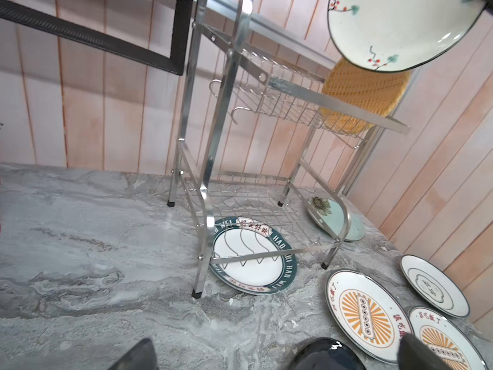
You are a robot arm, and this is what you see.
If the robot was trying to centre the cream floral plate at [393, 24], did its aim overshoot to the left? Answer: Yes
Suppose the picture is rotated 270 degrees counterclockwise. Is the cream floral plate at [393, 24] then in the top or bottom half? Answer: Bottom
